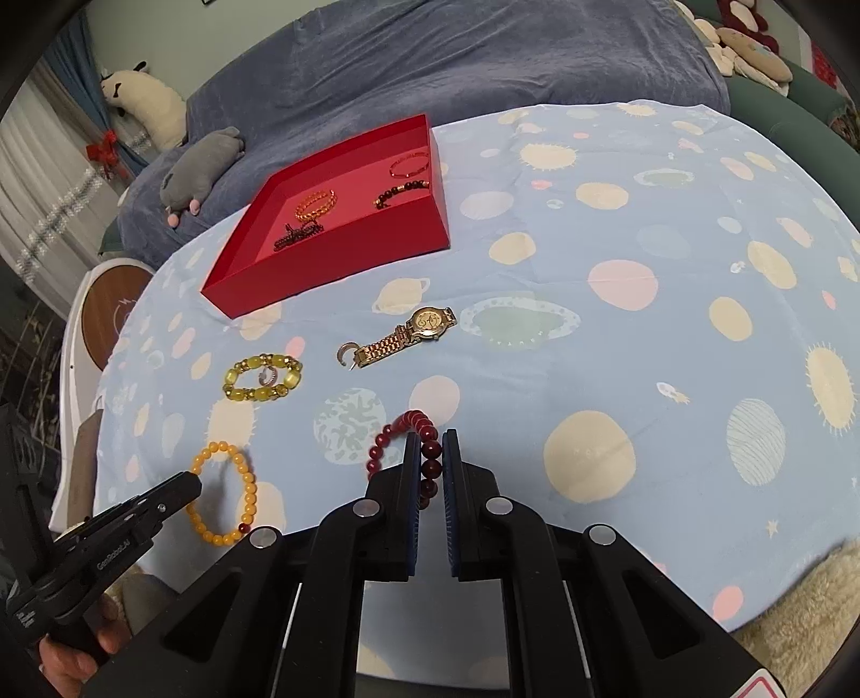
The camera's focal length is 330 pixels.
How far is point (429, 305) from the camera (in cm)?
22.3
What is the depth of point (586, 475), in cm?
13.9
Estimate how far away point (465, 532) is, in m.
0.07
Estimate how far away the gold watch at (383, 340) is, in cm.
22.6
